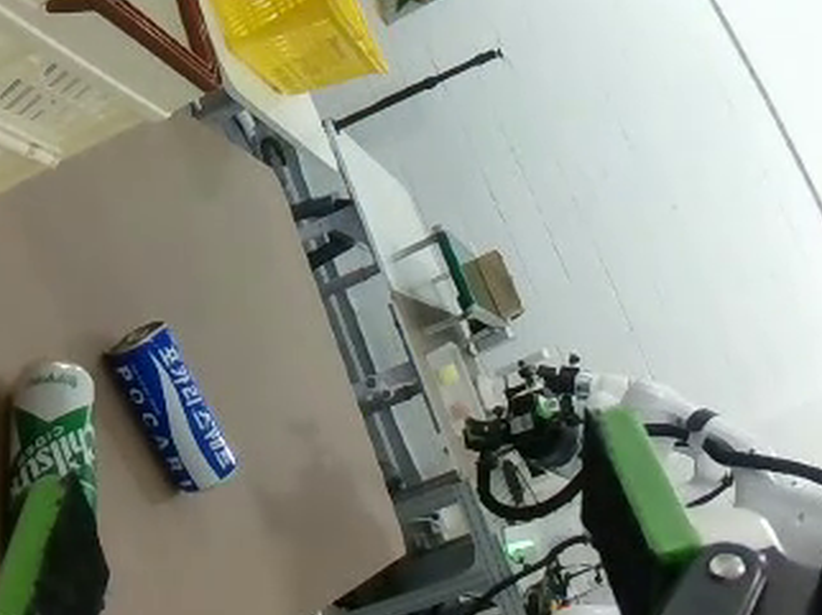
Q: Stitching this image onto the right end of a panorama, would the blue can near (149, 366) sit nearer the stitch line than the far edge?
A: yes
Q: Sliding the blue can near (149, 366) straight sideways out of the frame, which way is the longer trip, left or right?
A: right
